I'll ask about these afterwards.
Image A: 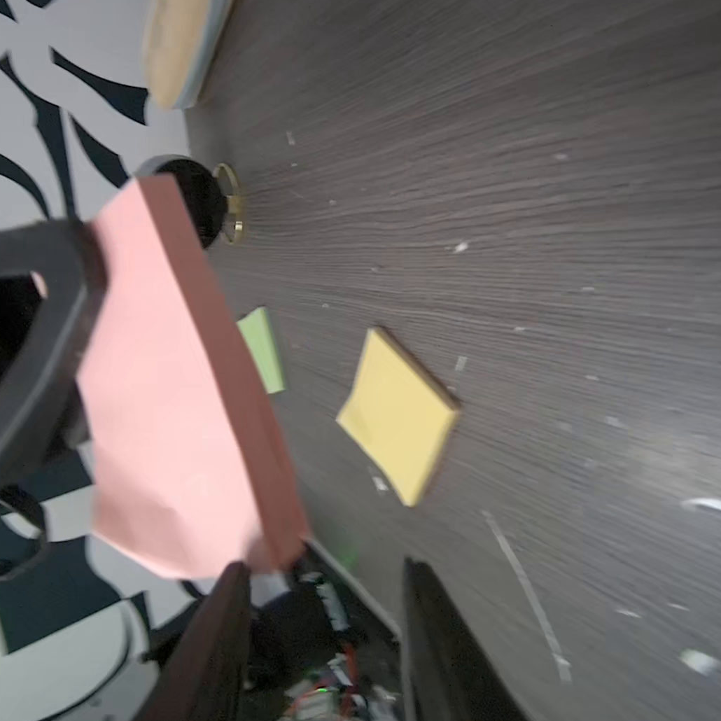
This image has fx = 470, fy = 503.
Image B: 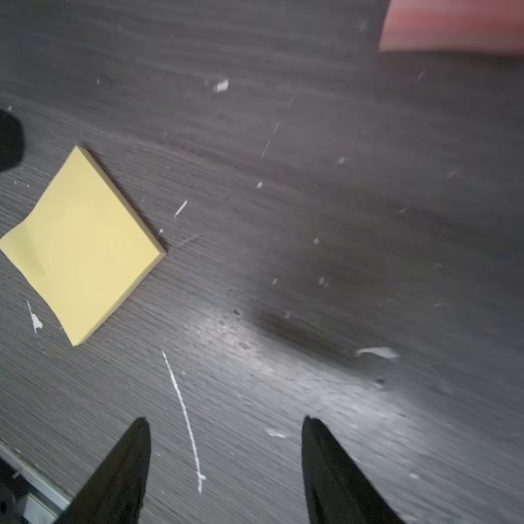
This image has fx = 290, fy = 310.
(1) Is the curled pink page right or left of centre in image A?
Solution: left
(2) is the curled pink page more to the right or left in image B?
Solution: right
